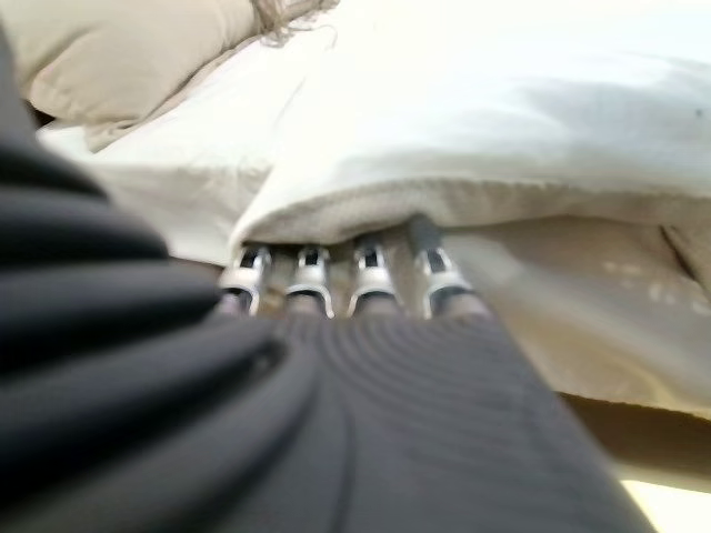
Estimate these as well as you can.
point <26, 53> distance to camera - 47 cm
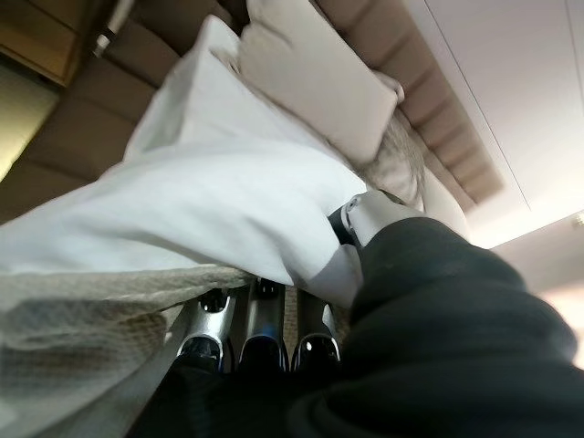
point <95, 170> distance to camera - 51 cm
